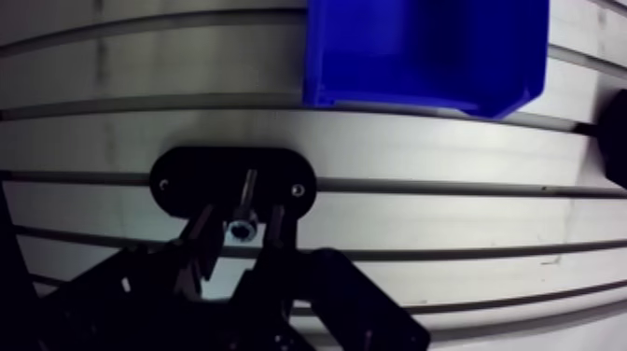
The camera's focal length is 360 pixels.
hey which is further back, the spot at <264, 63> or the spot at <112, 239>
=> The spot at <112, 239>.
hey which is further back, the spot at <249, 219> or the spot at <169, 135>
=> The spot at <169, 135>.
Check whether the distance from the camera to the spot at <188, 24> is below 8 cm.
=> No.
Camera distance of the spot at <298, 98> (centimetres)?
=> About 20.6 cm.
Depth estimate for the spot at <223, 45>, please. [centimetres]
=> About 19.0 cm.
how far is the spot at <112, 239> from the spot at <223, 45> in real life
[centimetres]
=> About 16.5 cm.
